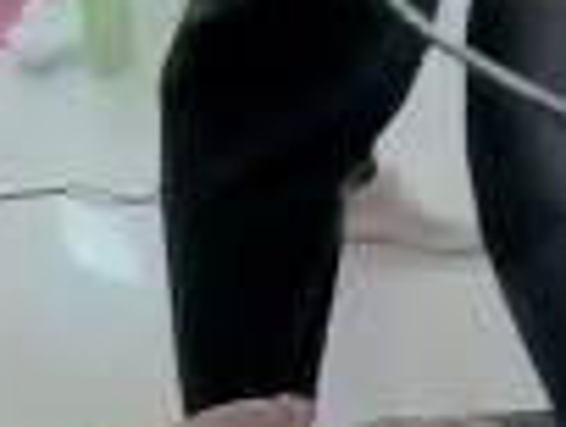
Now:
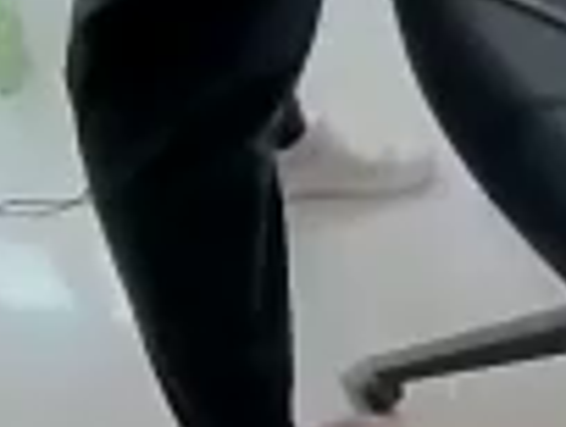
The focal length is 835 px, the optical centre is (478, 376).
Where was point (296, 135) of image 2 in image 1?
[369, 177]
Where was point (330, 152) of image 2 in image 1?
[398, 200]
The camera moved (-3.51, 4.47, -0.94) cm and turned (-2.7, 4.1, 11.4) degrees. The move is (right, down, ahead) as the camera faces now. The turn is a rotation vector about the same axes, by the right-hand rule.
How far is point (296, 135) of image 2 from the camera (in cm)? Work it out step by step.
Same point in image 1: (369, 177)
Lens distortion: too large to triangulate
Estimated depth ≈ 104.3 cm
